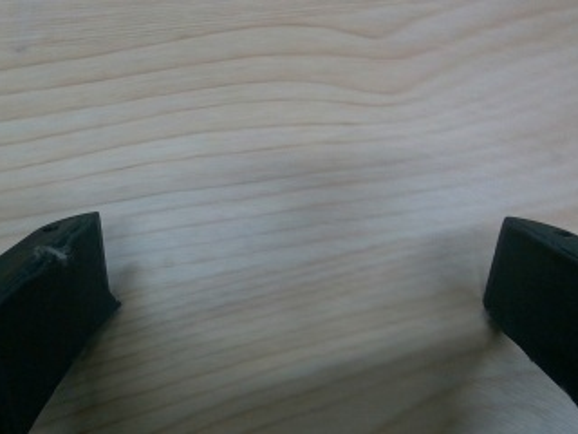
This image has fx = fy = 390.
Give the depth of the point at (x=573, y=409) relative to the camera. 3.6 inches
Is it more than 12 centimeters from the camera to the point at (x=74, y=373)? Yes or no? no
